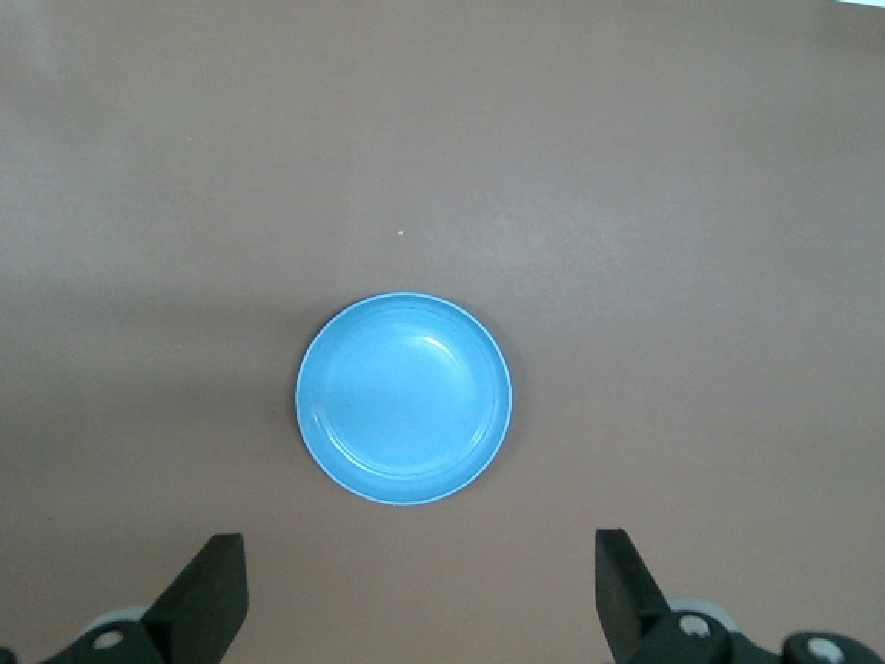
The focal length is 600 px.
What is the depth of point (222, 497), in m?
0.567
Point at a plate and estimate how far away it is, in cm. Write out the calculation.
Pixel: (403, 383)
Opposite edges: (295, 398), (510, 398)
Span in pixels = 510 - 295 = 215 px
Physical span ≈ 19.8 cm
Distance = focal length · physical span / span in pixels = 600 · 19.8 / 215 = 55.3 cm
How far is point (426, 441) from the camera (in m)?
0.564
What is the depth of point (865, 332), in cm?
58.9
